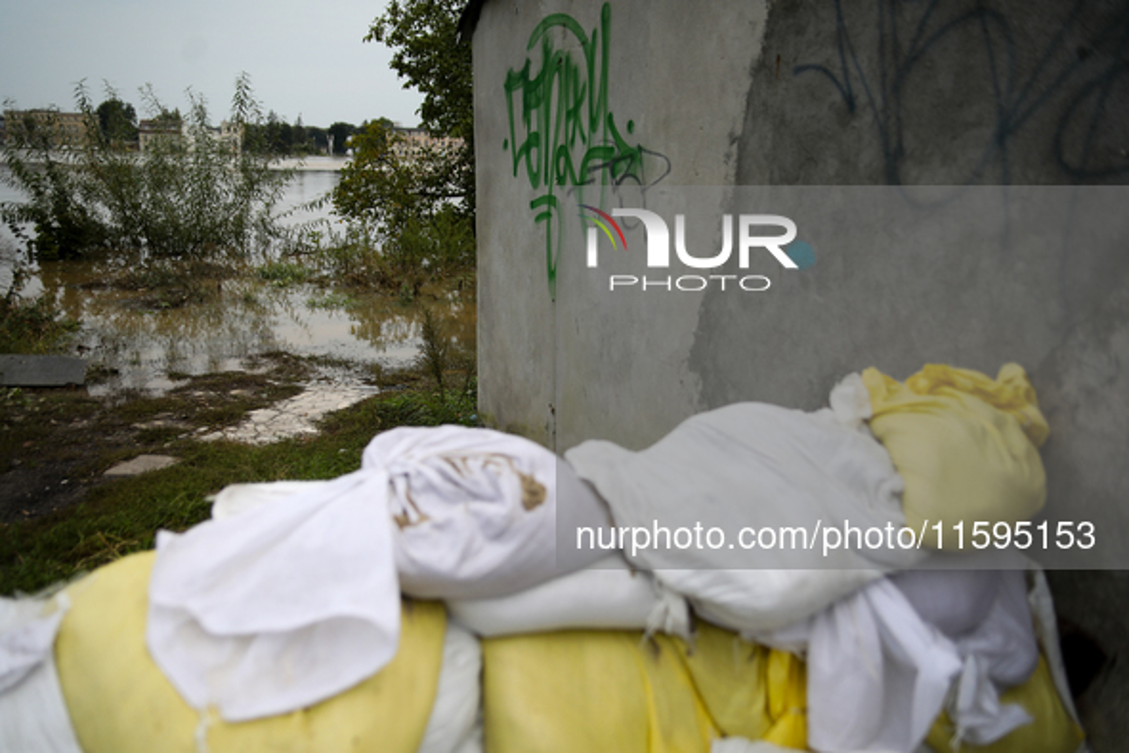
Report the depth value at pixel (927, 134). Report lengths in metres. 1.511 m
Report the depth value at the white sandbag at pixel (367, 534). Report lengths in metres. 1.232 m
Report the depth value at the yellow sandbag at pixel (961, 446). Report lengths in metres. 1.336 m
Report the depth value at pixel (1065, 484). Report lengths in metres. 1.368 m
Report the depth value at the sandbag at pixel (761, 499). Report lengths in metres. 1.388 m
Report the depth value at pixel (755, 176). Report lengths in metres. 1.898 m
